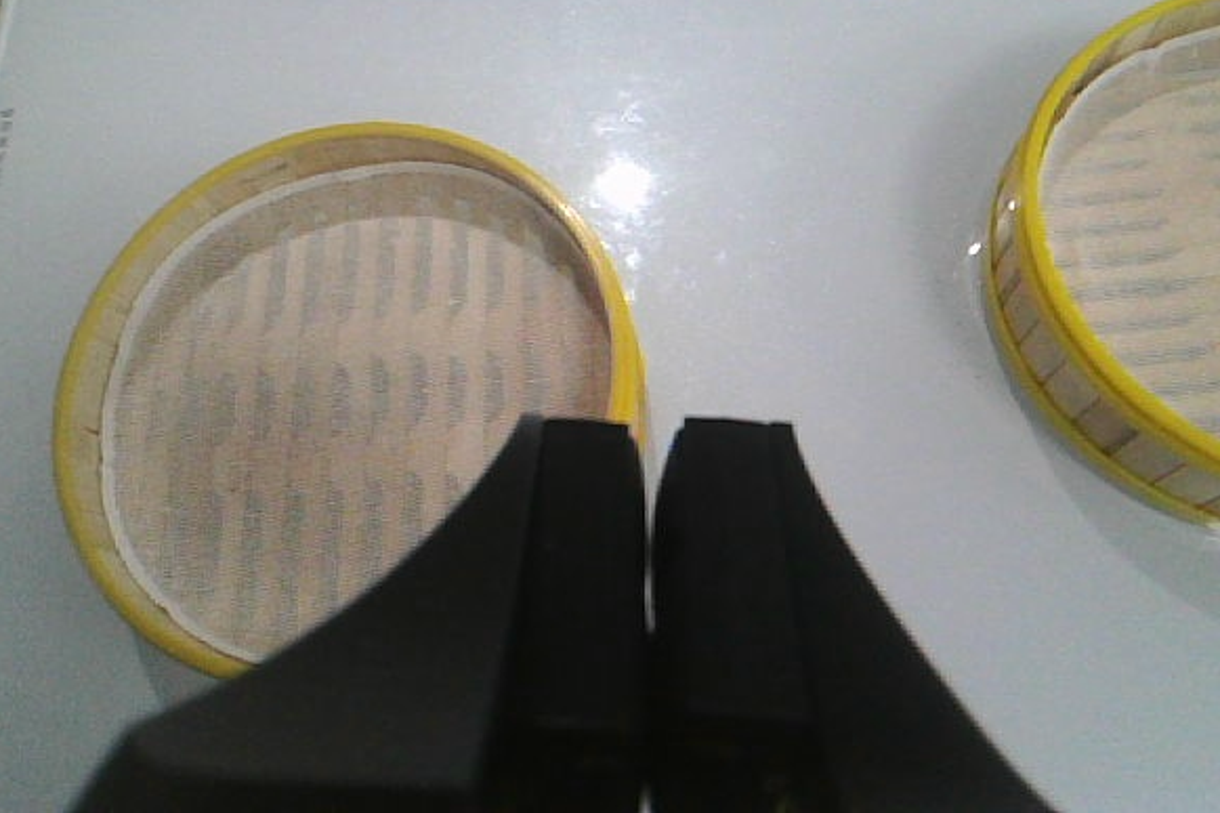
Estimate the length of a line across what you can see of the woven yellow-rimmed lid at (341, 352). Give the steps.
Physical size ≈ 22.0 cm
Edge pixels: (66, 514), (576, 215)
Size in pixels = √((576 − 66)² + (514 − 215)²) = 591 px
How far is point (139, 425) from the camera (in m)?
0.434
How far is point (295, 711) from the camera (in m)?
0.067
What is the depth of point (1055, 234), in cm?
42.5
